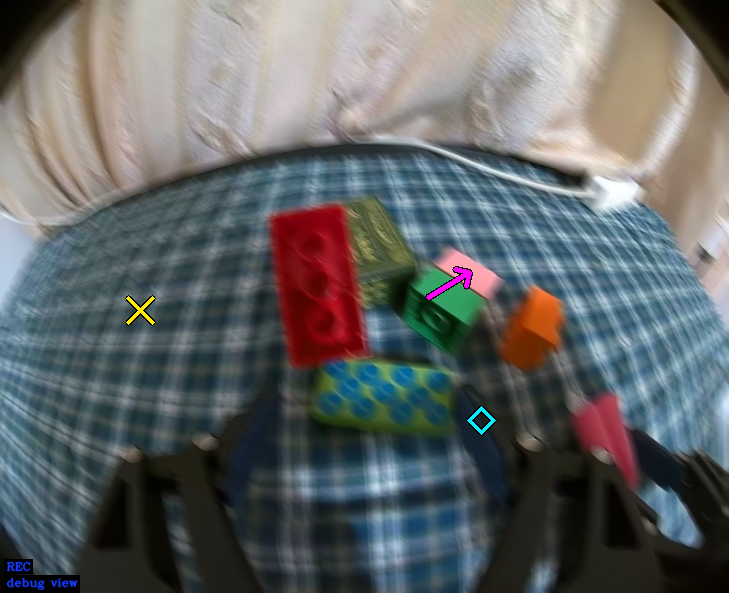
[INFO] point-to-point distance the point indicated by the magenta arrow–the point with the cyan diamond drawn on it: 7.8 centimeters
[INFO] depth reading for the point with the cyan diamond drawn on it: 8.7 centimeters
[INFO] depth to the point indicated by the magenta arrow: 13.7 centimeters
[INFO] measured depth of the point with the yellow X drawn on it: 15.9 centimeters
